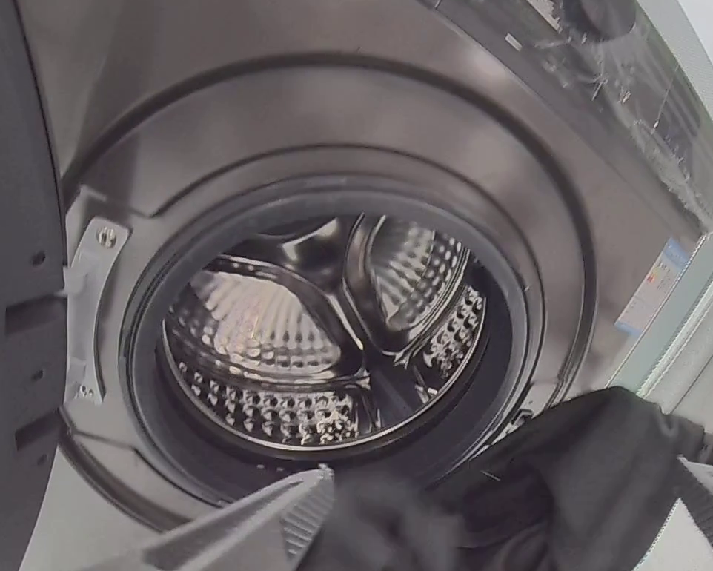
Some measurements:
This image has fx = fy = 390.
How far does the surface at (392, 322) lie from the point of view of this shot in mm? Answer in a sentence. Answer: That's 658 millimetres.
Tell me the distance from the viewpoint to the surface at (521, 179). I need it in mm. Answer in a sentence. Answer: It's 250 millimetres away.
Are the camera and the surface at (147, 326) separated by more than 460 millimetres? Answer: no
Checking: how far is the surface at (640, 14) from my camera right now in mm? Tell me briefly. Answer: About 191 millimetres from the camera.
